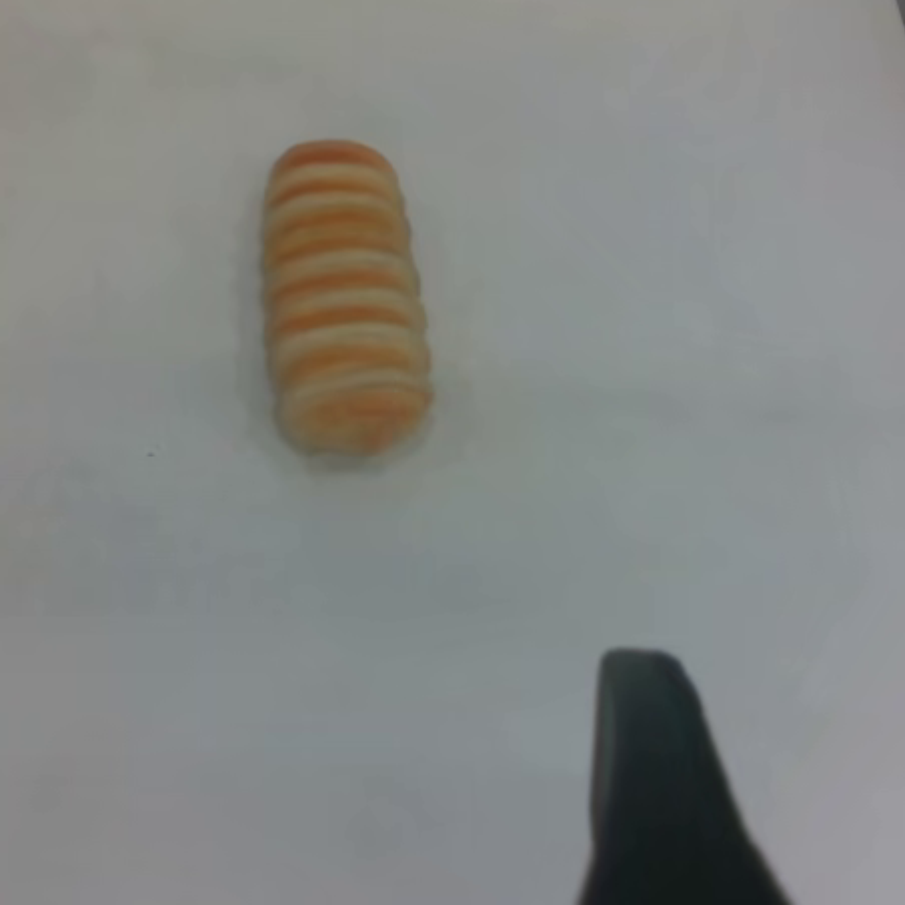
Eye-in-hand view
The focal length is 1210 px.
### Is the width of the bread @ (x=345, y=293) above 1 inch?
Yes

